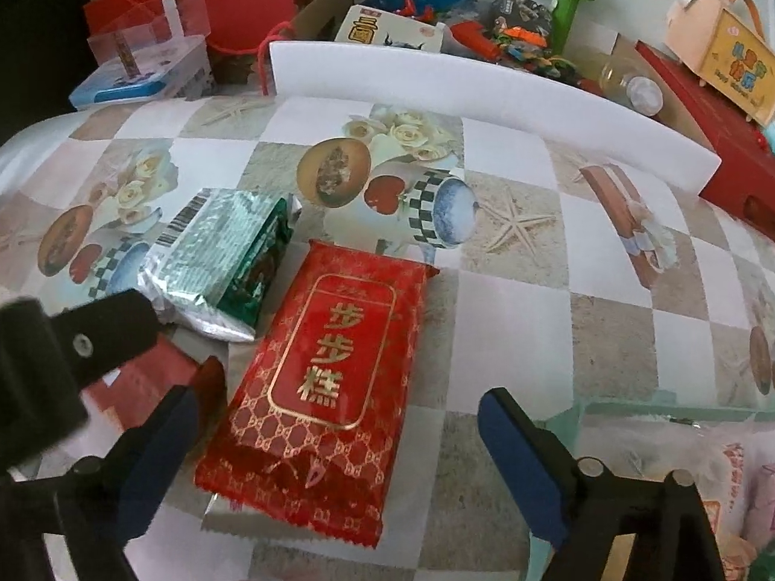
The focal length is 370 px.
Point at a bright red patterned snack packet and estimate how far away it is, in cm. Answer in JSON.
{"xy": [304, 448], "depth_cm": 10.5}
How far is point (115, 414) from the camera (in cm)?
11.6
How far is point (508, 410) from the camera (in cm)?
9.0
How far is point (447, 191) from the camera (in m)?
0.190
